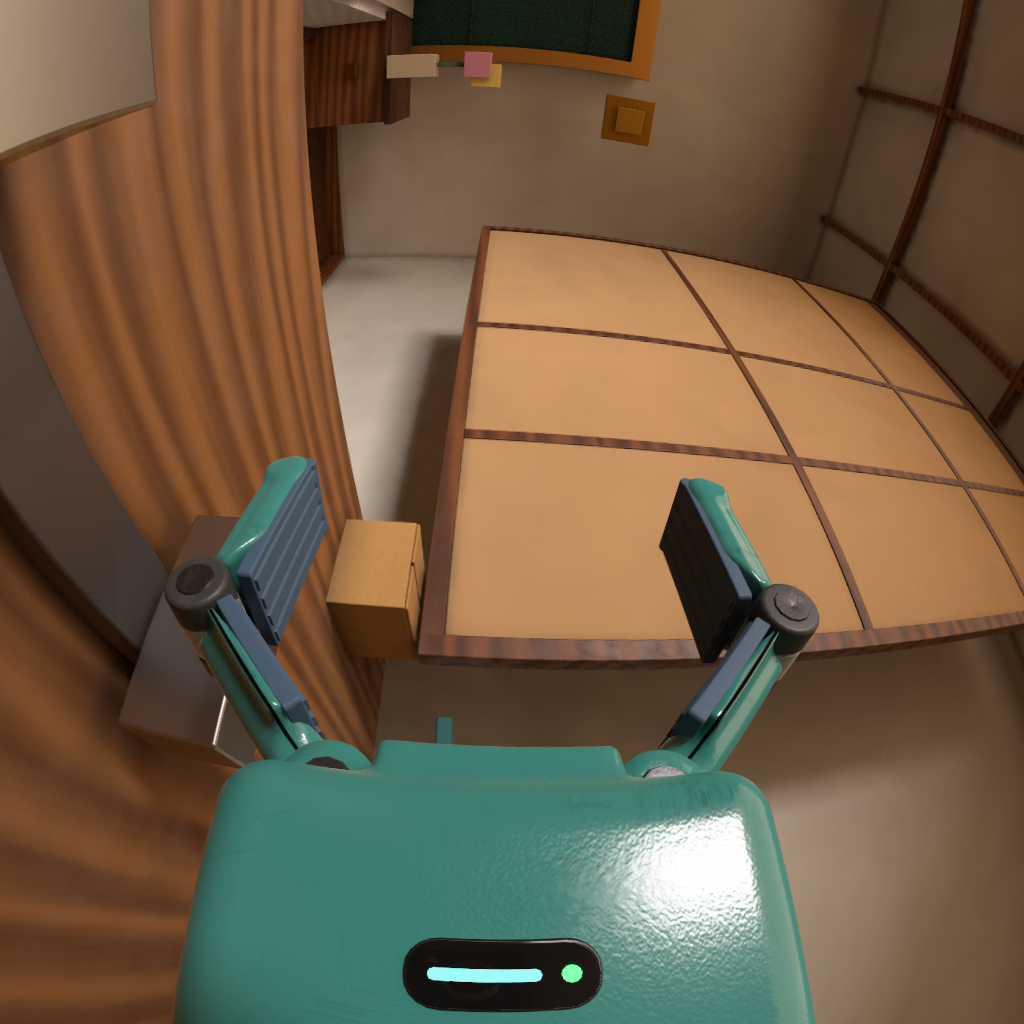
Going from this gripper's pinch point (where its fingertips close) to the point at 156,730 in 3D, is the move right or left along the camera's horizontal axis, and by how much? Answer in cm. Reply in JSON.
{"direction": "left", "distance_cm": 13.9}

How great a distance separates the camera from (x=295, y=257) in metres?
0.36

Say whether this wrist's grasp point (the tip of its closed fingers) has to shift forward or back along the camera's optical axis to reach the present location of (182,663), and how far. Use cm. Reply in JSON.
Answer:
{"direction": "forward", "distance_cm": 4.0}

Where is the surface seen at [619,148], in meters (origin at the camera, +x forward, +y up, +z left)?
(2.184, 1.942, -0.574)

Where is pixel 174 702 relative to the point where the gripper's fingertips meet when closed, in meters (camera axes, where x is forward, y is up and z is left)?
(0.028, -0.080, 0.133)

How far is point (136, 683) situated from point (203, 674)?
35 mm

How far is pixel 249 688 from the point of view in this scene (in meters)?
0.08

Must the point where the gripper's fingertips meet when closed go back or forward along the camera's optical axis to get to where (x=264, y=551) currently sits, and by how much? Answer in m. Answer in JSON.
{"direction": "back", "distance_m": 0.038}

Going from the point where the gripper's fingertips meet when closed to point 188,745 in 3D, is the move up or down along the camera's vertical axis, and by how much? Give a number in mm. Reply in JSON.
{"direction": "down", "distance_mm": 96}

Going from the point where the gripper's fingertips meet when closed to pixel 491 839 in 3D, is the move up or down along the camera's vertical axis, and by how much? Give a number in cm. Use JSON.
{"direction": "down", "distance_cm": 3.7}

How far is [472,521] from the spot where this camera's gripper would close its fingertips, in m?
0.59

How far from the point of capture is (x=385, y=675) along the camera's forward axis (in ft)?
3.55

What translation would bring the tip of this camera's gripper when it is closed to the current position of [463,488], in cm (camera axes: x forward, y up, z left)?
(63.3, 3.3, 7.0)

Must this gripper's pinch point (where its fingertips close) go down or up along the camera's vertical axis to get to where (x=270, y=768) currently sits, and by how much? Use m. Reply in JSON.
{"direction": "down", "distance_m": 0.033}

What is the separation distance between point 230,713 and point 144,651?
0.05m

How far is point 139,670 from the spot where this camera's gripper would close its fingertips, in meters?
0.18

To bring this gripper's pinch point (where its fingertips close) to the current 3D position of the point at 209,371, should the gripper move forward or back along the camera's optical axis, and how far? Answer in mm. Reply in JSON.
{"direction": "forward", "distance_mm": 124}

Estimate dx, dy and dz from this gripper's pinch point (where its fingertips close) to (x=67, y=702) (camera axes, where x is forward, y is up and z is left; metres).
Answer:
(0.006, -0.082, 0.180)

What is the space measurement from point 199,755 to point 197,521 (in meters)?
0.12

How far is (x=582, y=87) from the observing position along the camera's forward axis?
193.2cm
